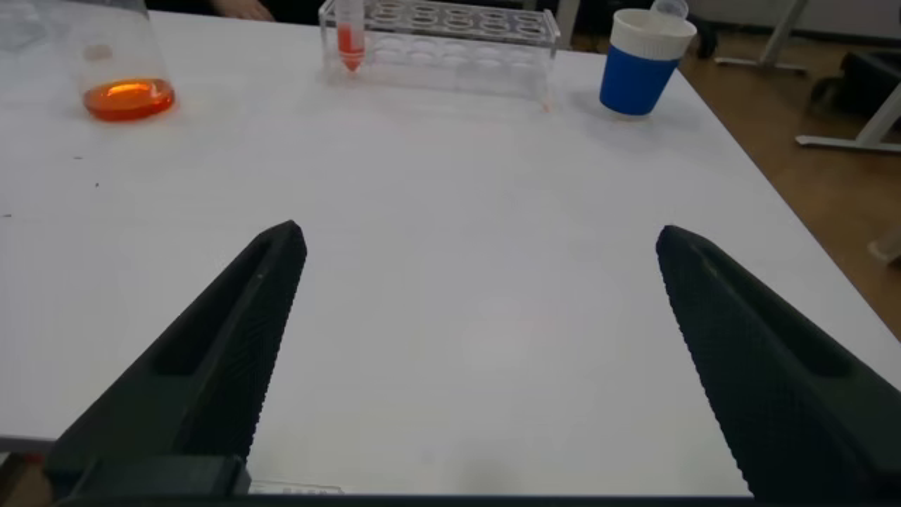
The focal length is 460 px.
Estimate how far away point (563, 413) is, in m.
0.241
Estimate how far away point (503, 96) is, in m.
0.502
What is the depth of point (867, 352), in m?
0.286
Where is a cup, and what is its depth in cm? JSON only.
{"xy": [649, 42], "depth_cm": 42.0}
